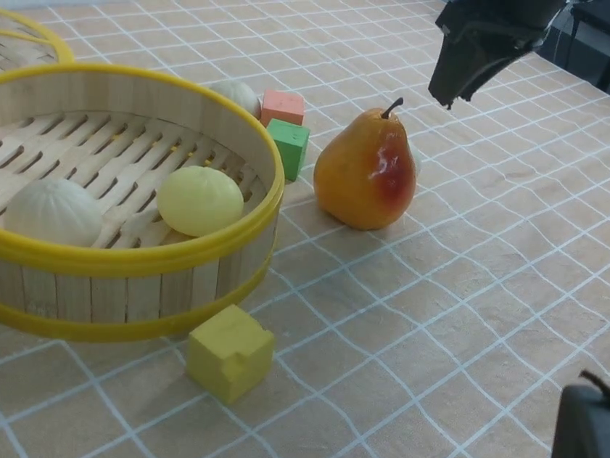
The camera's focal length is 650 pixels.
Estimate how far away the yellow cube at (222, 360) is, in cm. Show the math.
True size ≈ 4.8 cm
Opposite edges: (202, 385), (255, 321)
Size in pixels = sqrt((255 - 202)^2 + (385 - 321)^2) = 83 px
Depth = focal length * true size / size in pixels = 650 * 4.8 / 83 = 37.6 cm
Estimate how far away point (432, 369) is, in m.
0.45
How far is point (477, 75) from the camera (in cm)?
48.0
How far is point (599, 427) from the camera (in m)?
0.10
